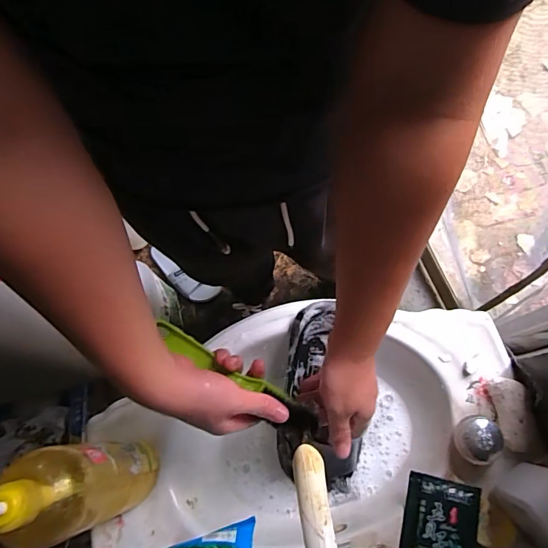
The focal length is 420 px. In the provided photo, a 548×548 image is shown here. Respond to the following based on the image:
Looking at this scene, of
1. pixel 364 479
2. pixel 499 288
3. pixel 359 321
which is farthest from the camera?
pixel 499 288

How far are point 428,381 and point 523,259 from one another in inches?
37.90

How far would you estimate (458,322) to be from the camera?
0.598 meters

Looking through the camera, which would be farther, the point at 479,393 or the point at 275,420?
the point at 479,393

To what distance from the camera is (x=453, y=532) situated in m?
0.496

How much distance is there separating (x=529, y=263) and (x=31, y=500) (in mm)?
1397

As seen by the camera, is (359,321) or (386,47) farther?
(359,321)

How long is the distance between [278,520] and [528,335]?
53.4 cm

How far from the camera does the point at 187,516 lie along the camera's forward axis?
0.565 meters

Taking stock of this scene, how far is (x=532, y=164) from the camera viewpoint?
59.33 inches

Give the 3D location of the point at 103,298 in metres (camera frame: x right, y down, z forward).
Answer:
(-0.131, 0.019, 0.353)

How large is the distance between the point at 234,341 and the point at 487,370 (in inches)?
14.20

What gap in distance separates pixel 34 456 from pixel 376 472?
1.413 feet

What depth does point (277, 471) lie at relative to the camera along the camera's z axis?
628mm

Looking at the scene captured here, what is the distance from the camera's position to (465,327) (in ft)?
1.947

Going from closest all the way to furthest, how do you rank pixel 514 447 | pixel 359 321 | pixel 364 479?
pixel 359 321 < pixel 514 447 < pixel 364 479

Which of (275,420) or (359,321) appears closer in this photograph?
(359,321)

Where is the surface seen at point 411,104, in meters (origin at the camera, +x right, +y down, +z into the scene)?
(0.092, -0.113, 0.267)

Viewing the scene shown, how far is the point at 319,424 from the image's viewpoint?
51.7cm

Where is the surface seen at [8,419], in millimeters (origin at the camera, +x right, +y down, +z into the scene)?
(-716, 400, 1274)

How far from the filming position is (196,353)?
1.636 ft

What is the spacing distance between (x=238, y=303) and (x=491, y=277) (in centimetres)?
83.8

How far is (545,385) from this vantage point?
0.482 m
